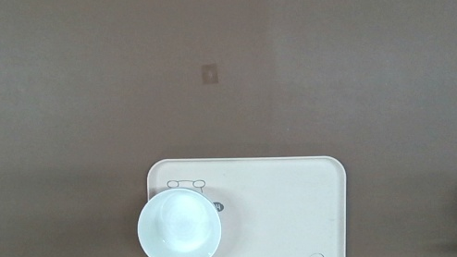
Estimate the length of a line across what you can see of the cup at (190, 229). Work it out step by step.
Real span ~ 11.8 cm
Edges: (138, 229), (220, 229)
Span in pixels = 220 - 138 = 82 px
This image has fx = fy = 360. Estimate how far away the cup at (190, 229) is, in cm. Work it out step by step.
Depth = focal length * real span / span in pixels = 360 * 11.8 / 82 = 51.8 cm
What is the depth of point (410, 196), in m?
0.557
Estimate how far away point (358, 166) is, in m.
0.556
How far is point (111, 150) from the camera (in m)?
0.561
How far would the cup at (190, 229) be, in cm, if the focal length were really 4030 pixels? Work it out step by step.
Depth = focal length * real span / span in pixels = 4030 * 11.8 / 82 = 579.9 cm
